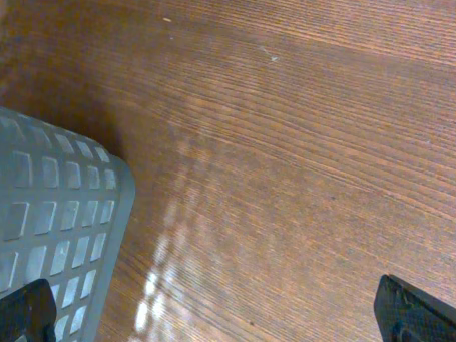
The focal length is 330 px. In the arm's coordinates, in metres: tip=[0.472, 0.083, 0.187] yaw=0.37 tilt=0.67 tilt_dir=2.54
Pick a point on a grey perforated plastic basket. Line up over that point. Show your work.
Grey perforated plastic basket: pixel (14, 190)
Spot straight below the gripper: (311, 239)
Error right in the picture ~ -0.153 m
Error up in the picture ~ 0.035 m
Picture right, in the arm's axes = (cos(yaw), sin(yaw)) = (cos(0.37), sin(0.37)) = (0.932, 0.362)
Picture up, in the arm's axes = (-sin(yaw), cos(yaw)) = (-0.362, 0.932)
Move = error right * picture right + error up * picture up = -0.153 * (0.932, 0.362) + 0.035 * (-0.362, 0.932) = (-0.155, -0.023) m
Target = tip + move = (0.472, 0.083) + (-0.155, -0.023) = (0.317, 0.060) m
Length of the move = sqrt((-0.155)**2 + (-0.023)**2) = 0.157 m
Already lined up (within 0.02 m)? 0.157 >= 0.02, so no
